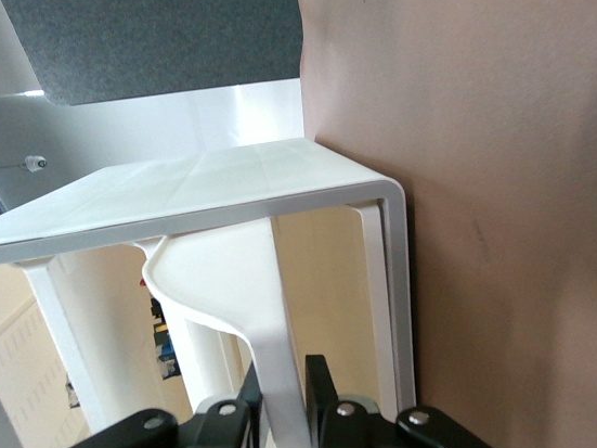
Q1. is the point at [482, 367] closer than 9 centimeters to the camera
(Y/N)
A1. N.

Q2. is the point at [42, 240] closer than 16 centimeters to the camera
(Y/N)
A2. N.

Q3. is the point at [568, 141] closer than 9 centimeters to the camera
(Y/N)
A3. N.

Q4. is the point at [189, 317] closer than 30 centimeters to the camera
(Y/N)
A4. Y.

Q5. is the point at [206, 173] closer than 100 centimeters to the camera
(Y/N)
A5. Y.

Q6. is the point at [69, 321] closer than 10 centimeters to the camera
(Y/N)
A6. N.

